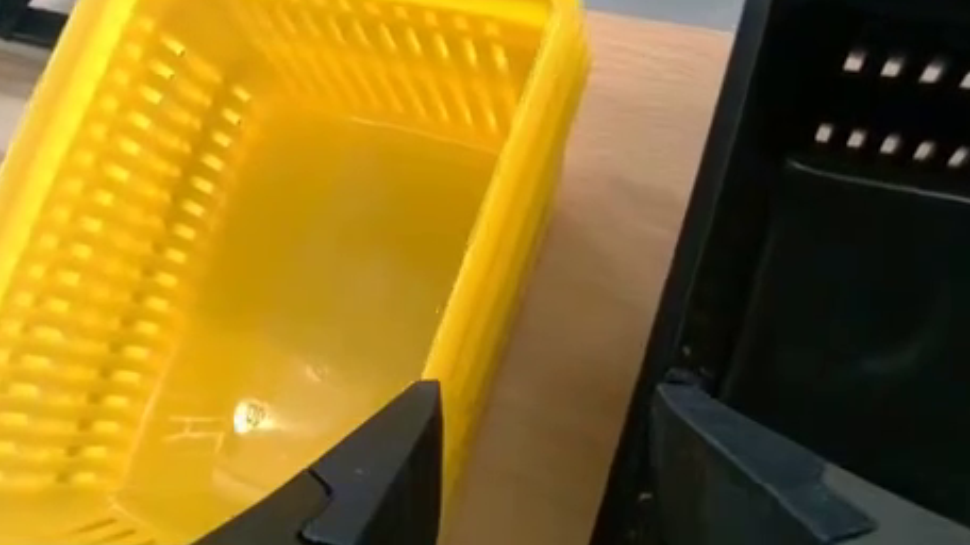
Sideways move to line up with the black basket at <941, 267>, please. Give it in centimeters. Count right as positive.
9.6

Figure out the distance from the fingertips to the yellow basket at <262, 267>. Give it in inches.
4.7

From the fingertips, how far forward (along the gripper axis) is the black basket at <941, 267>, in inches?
2.2

